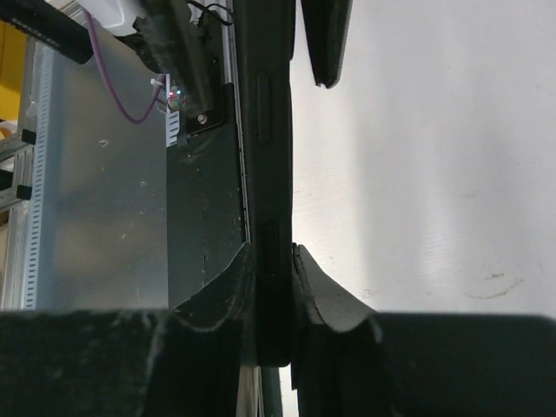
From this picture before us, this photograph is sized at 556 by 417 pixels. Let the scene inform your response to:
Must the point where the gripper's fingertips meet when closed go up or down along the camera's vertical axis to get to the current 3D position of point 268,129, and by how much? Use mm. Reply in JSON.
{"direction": "up", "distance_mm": 40}

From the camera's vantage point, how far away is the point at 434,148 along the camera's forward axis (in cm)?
34.7

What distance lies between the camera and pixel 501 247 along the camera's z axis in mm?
306

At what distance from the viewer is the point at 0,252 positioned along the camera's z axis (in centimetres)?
69.3

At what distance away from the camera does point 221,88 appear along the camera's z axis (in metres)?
0.492

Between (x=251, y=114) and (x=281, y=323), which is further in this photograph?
(x=281, y=323)

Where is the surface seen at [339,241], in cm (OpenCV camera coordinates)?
(6.7, 3.4, 37.6)

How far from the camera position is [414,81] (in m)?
0.368

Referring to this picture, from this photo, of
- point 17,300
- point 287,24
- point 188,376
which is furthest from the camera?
point 17,300

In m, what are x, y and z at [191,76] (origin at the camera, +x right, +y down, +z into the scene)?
(-0.030, -0.045, 0.113)

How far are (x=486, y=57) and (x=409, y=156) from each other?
0.404 feet

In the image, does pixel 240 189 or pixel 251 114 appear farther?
pixel 240 189

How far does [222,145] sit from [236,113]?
52mm

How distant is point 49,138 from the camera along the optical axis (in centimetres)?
68.8

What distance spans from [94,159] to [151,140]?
5.70 inches

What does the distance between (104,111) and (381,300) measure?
57.3 centimetres

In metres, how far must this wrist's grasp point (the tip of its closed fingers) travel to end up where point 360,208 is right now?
0.240

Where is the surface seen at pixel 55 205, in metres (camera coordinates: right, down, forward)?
(-0.426, -0.011, 0.637)

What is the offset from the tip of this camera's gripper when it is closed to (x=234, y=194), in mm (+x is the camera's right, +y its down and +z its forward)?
(-59, -40, 302)

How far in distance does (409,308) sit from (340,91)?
10.14 inches

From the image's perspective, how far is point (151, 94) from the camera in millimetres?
560

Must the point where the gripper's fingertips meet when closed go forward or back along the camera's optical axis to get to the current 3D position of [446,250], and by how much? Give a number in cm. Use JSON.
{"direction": "forward", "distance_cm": 17.7}

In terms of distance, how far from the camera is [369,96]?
0.388m

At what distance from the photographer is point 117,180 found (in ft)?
1.856

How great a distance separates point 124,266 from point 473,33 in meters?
0.548

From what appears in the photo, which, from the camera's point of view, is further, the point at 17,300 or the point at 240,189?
the point at 17,300

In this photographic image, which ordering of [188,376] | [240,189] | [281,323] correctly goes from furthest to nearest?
[240,189]
[281,323]
[188,376]
